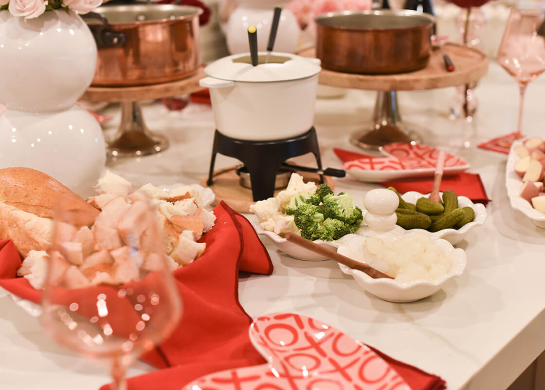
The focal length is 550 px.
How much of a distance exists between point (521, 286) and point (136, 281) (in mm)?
604

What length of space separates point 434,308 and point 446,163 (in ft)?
1.82

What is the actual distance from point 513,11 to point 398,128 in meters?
0.42

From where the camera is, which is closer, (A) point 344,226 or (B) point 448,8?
(A) point 344,226

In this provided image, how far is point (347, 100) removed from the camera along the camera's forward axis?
6.84 ft

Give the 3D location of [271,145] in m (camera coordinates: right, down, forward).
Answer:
(0.00, -0.10, 1.10)

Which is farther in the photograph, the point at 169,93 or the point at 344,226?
the point at 169,93

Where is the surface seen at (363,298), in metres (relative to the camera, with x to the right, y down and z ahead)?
(0.14, 0.15, 0.83)

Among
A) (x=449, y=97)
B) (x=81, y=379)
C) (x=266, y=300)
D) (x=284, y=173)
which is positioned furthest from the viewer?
(x=449, y=97)

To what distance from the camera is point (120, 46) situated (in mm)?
1296

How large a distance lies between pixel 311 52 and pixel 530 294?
1015 millimetres

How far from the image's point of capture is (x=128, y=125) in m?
1.56

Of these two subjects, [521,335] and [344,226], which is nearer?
[521,335]

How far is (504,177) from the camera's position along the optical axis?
51.5 inches

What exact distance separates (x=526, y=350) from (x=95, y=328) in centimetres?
59

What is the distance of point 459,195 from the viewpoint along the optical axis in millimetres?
1146

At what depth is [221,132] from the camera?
3.78ft

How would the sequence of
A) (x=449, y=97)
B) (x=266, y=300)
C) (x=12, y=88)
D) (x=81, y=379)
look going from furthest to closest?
(x=449, y=97) → (x=12, y=88) → (x=266, y=300) → (x=81, y=379)

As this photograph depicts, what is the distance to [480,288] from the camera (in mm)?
847

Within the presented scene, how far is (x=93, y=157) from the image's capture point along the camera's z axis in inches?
42.7

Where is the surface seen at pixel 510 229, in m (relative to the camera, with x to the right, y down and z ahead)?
(0.45, 0.07, 1.05)

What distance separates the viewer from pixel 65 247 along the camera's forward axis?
1.78 ft

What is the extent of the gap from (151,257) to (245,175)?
69 cm
